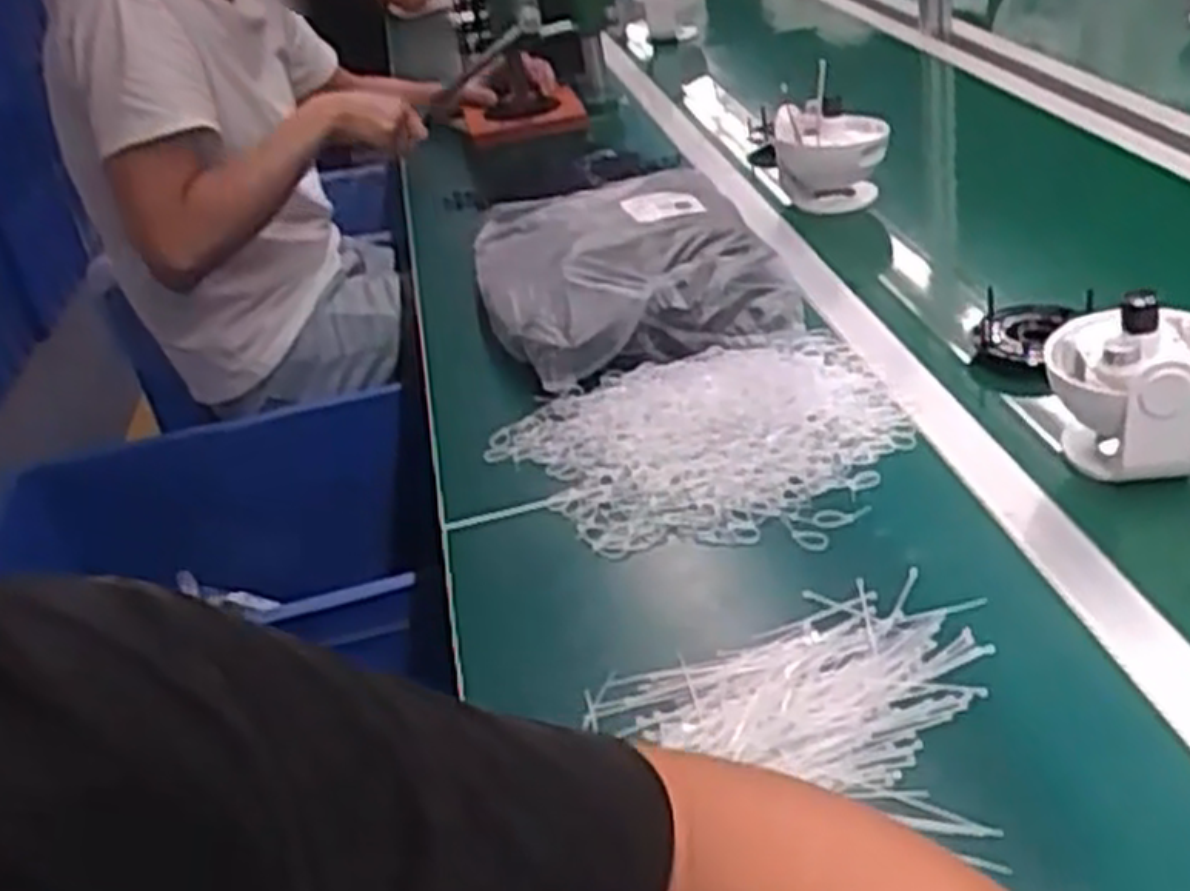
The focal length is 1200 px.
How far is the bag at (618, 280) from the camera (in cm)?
110.7
